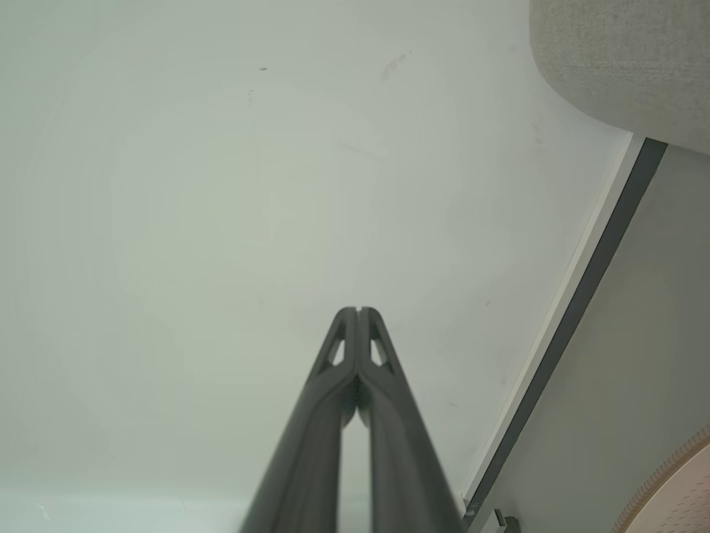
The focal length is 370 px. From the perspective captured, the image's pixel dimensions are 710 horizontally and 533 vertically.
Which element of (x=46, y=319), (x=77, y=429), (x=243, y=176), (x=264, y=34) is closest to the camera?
(x=264, y=34)

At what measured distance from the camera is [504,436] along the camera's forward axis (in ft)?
2.65

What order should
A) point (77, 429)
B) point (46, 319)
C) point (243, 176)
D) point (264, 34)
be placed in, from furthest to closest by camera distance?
point (77, 429), point (46, 319), point (243, 176), point (264, 34)

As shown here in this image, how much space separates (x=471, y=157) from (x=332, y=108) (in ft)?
0.68

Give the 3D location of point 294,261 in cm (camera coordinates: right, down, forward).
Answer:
(-10.1, -0.8, 59.6)

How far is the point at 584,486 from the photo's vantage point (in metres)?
0.61

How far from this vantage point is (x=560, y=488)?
676mm

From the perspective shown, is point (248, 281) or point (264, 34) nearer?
point (264, 34)

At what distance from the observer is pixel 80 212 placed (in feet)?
1.79

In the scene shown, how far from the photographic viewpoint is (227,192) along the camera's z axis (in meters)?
0.54

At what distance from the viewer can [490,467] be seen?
2.823ft

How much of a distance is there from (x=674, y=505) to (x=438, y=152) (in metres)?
0.51

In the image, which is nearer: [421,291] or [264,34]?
[264,34]

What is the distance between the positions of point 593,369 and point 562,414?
0.13 meters

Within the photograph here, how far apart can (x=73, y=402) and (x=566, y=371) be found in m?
1.02

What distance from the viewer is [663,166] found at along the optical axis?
0.54 m

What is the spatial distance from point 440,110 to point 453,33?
0.09 m

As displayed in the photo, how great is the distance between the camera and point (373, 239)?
1.909ft

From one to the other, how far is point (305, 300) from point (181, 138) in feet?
1.00

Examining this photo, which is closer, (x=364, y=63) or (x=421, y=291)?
(x=364, y=63)

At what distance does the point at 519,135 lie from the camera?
1.697 ft

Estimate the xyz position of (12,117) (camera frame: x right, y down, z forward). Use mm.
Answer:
(-458, -200, 478)

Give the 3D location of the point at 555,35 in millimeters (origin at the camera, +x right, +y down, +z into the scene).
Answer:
(160, -185, 290)
